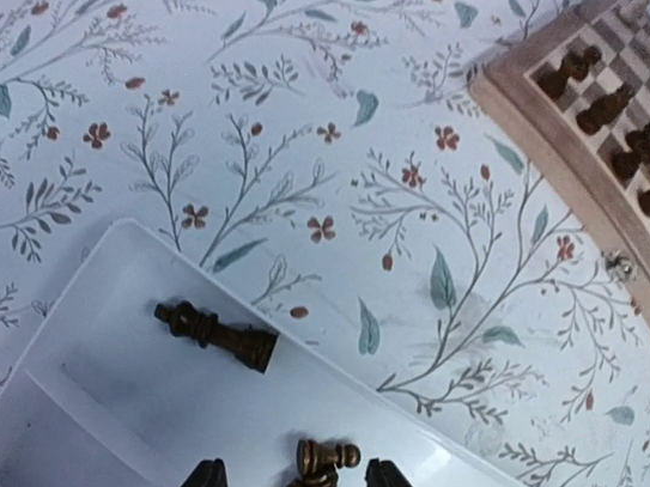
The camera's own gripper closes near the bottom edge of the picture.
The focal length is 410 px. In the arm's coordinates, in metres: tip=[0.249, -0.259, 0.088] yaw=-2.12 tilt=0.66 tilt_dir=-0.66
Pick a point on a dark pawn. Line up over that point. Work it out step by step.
Dark pawn: pixel (575, 67)
Where the gripper would land: (282, 425)
Gap right in the image ≈ 0.184 m
Gap up in the image ≈ 0.199 m
Image right, in the arm's axes = (cos(yaw), sin(yaw)) = (cos(-2.12), sin(-2.12)) = (-0.522, -0.853)
Image up, in the arm's axes = (-sin(yaw), cos(yaw)) = (0.853, -0.522)
Move = gap right * image right + gap up * image up = 0.184 * (-0.522, -0.853) + 0.199 * (0.853, -0.522) = (0.074, -0.261) m
New position = tip + move = (0.249, -0.259) + (0.074, -0.261) = (0.323, -0.520) m
Length of the move = sqrt(0.074^2 + (-0.261)^2) = 0.271 m
Lined up before moving (within 0.02 m)? 0.271 >= 0.02, so no
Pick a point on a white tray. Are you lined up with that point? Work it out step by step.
White tray: pixel (111, 408)
Where the gripper would land: (282, 425)
Gap right in the image ≈ -0.080 m
Gap up in the image ≈ 0.005 m
Image right, in the arm's axes = (cos(yaw), sin(yaw)) = (cos(-2.12), sin(-2.12)) = (-0.522, -0.853)
Image up, in the arm's axes = (-sin(yaw), cos(yaw)) = (0.853, -0.522)
Move = gap right * image right + gap up * image up = -0.080 * (-0.522, -0.853) + 0.005 * (0.853, -0.522) = (0.046, 0.066) m
New position = tip + move = (0.249, -0.259) + (0.046, 0.066) = (0.295, -0.193) m
Length of the move = sqrt(0.046^2 + 0.066^2) = 0.080 m
Lined up (within 0.02 m)? 0.080 >= 0.02, so no
